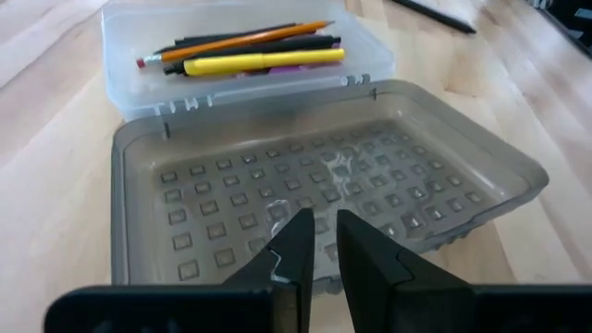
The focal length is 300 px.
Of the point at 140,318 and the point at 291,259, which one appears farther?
the point at 291,259

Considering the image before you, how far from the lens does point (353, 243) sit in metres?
0.082

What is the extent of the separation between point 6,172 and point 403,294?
0.891 ft

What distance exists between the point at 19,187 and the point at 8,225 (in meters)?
0.031

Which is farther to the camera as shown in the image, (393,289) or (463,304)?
(393,289)

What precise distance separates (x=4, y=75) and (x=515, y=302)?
15.65 inches

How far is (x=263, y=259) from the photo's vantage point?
68mm

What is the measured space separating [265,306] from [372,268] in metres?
0.041

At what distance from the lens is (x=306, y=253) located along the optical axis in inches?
2.91

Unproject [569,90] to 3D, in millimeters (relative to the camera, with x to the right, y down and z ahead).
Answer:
(363, -108, 398)

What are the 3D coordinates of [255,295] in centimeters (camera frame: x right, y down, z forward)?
(-0.5, 1.4, 3.4)

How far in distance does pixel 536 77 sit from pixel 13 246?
0.580m

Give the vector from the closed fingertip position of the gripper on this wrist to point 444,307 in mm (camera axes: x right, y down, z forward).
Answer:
(10, 0, -68)

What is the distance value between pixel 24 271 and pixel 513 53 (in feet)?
2.031

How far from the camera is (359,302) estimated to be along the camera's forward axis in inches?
3.13

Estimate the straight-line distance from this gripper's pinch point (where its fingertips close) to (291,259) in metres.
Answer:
0.043

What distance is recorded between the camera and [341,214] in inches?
3.99

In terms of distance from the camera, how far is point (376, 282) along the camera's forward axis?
0.219ft

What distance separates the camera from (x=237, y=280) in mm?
59

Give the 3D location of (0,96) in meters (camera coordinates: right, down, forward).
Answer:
(-0.257, -0.063, 0.255)

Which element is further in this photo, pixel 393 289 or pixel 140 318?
pixel 393 289

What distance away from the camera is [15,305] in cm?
15.4

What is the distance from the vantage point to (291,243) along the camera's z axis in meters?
0.077
